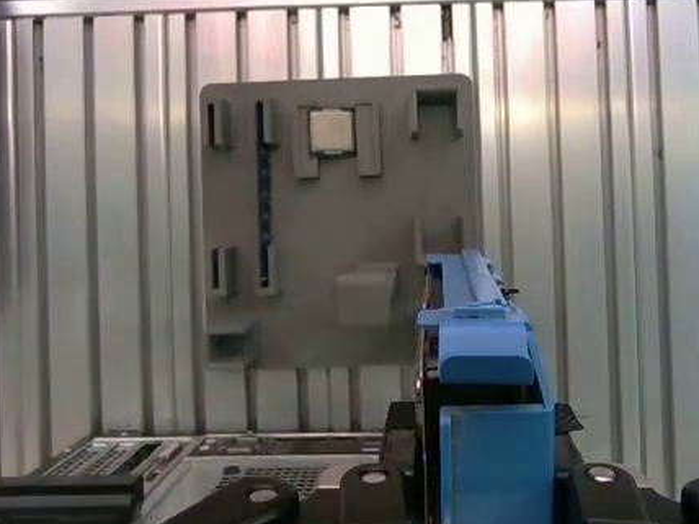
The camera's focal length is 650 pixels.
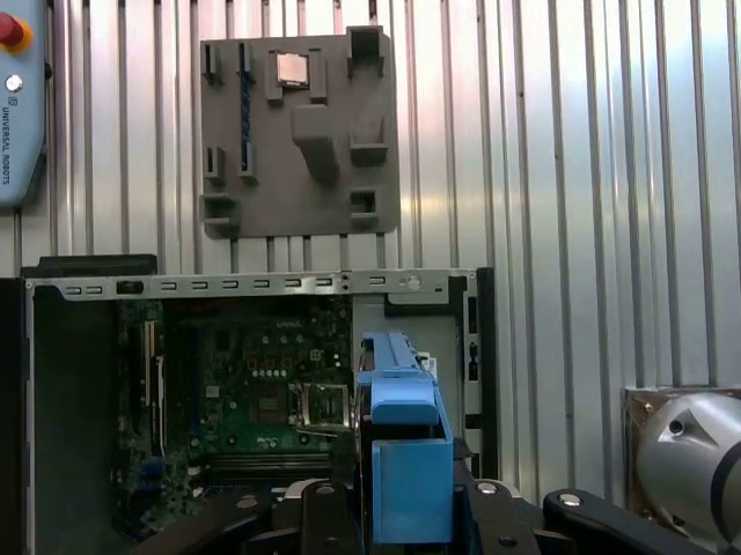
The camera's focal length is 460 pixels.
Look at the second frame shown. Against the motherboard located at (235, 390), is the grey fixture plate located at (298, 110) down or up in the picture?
Up.
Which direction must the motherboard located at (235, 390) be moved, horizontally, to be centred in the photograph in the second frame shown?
Right.
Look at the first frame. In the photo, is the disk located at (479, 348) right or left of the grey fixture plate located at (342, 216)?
Right.
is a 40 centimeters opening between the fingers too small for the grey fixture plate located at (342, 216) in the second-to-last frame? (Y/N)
N.
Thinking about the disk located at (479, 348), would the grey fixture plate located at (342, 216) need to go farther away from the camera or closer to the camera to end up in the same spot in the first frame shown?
Closer.
